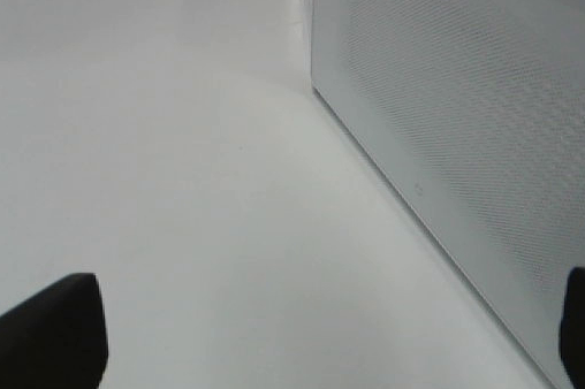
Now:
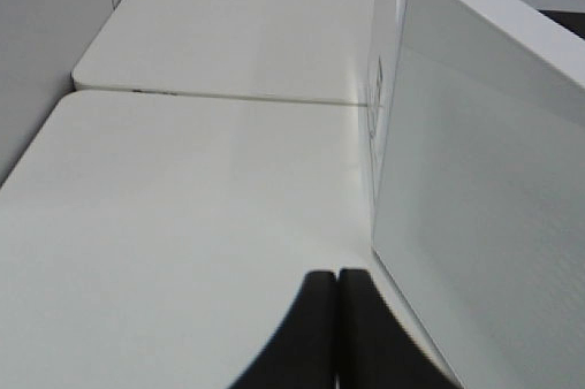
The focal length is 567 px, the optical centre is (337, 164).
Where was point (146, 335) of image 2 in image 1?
[115, 162]
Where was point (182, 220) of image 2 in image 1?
[137, 73]
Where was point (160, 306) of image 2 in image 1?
[125, 141]
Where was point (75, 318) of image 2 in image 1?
[49, 153]
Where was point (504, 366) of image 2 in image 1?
[416, 149]
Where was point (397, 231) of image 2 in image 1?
[330, 62]
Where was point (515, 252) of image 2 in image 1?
[416, 44]
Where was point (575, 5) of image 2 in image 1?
out of view
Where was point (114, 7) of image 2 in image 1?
out of view
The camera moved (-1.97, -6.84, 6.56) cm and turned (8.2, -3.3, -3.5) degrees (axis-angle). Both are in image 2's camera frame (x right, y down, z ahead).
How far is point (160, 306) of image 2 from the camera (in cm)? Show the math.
In image 1: (125, 141)
Lens distortion: small
Without the rotation = (125, 141) rotated by (-8.2, 3.3, 3.5) degrees = (160, 210)
Shift in y = 210 - 306 = -96 px
Pixels from centre = 210 - 164 = 46 px
Depth = (focal length * move down - pixels from centre * move ahead) / shift = (567 * (-6.84) - 46 * 6.56) / (-96) = (-3878.28 - 301.76) / (-96) = -4180.04 / (-96) = 43.5 cm
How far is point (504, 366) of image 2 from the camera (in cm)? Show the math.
In image 1: (416, 149)
Lens distortion: small
Without the rotation = (416, 149) rotated by (-8.2, 3.3, 3.5) degrees = (449, 237)
Shift in y = 237 - 366 = -129 px
Pixels from centre = 237 - 164 = 73 px
Depth = (focal length * move down - pixels from centre * move ahead) / shift = (567 * (-6.84) - 73 * 6.56) / (-129) = (-3878.28 - 478.88) / (-129) = -4357.16 / (-129) = 33.8 cm
